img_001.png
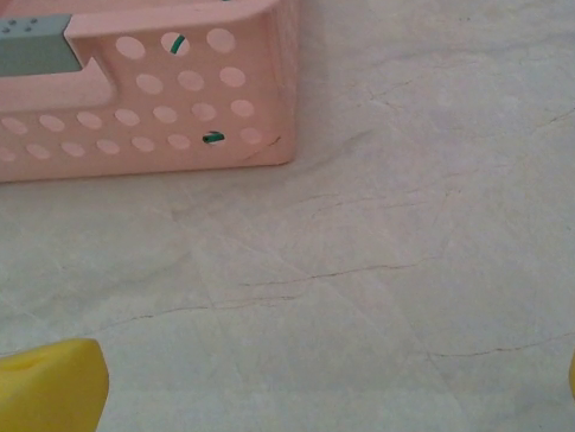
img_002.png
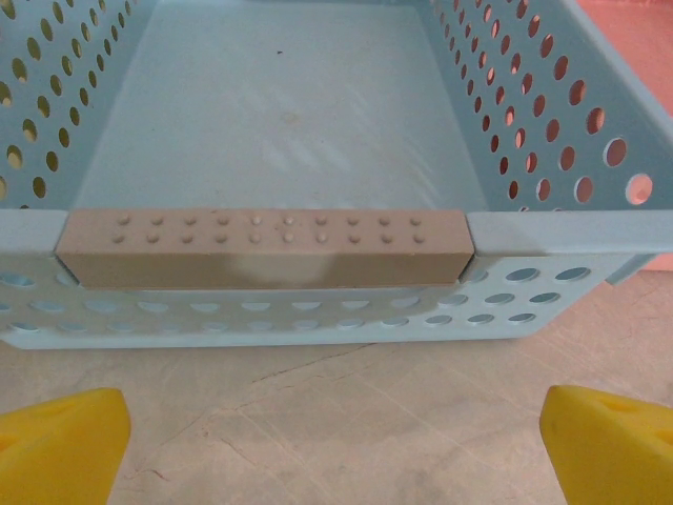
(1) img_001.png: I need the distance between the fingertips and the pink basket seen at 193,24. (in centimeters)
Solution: 9.9 centimeters
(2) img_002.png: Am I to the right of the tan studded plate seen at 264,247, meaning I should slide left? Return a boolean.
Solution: true
